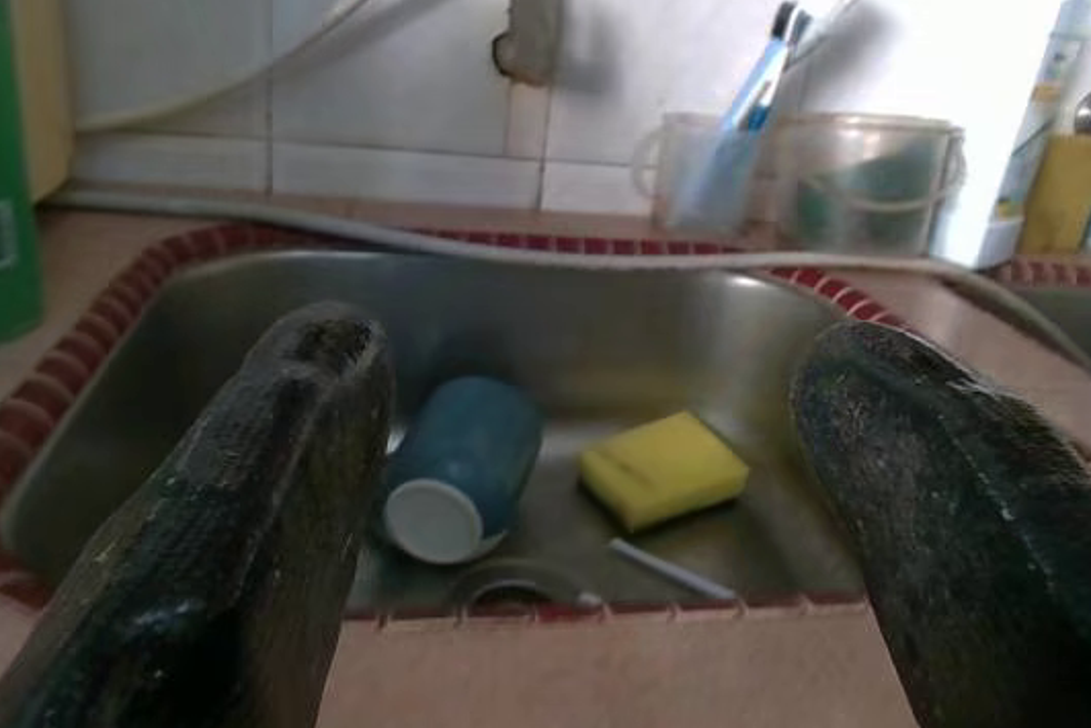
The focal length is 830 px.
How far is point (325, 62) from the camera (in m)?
0.535
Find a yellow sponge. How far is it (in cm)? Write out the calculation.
Position in the image: (661, 470)
Opposite edges: (592, 495), (729, 447)
Apparent size = √((729 - 592)² + (495 - 447)²) = 145 px
Physical size ≈ 9.8 cm
Distance from the camera = focal length × physical size / apparent size = 830 × 9.8 / 145 = 56.1 cm
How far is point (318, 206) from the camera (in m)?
0.545
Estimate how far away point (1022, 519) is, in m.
0.063
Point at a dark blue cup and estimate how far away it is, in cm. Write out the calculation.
Position in the image: (458, 466)
Opposite edges: (423, 563), (493, 379)
Apparent size = √((493 - 423)² + (563 - 379)²) = 197 px
Physical size ≈ 11.2 cm
Distance from the camera = focal length × physical size / apparent size = 830 × 11.2 / 197 = 47.2 cm
